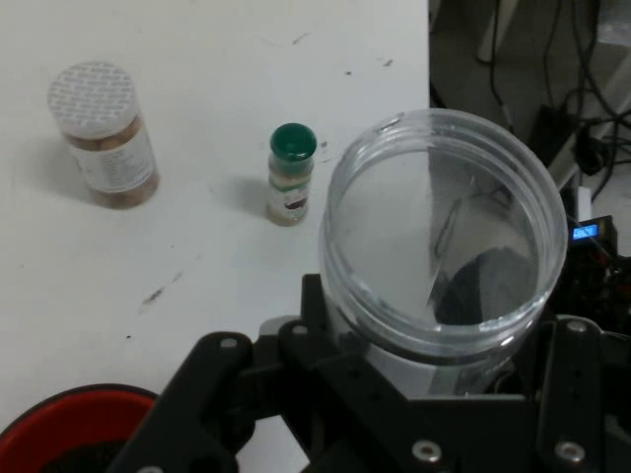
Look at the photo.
Query: Distance, the point at x=296, y=276 to the point at x=296, y=140? In m, please.
Result: approx. 0.125 metres
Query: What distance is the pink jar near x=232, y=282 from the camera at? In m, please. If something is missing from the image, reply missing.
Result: missing
Query: Is there a brown jar in this image?
Result: yes
Query: whats closer to the camera the point at x=159, y=239 or the point at x=606, y=153
Result: the point at x=159, y=239
